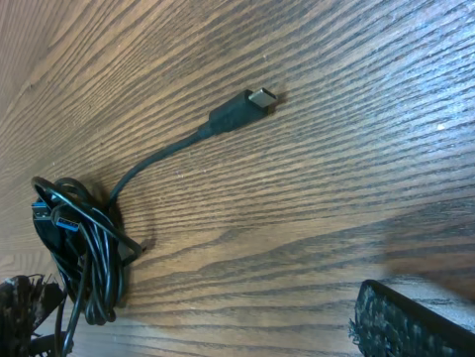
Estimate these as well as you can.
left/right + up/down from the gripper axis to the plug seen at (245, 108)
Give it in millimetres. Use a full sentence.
In the gripper's own frame, pointing the fingers straight at the plug seen at (245, 108) calls for a shift of 16 mm right and 45 mm up.
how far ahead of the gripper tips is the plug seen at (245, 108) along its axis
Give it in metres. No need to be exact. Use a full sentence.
In the gripper's forward direction, the gap from the tips to the plug seen at (245, 108) measures 0.05 m.
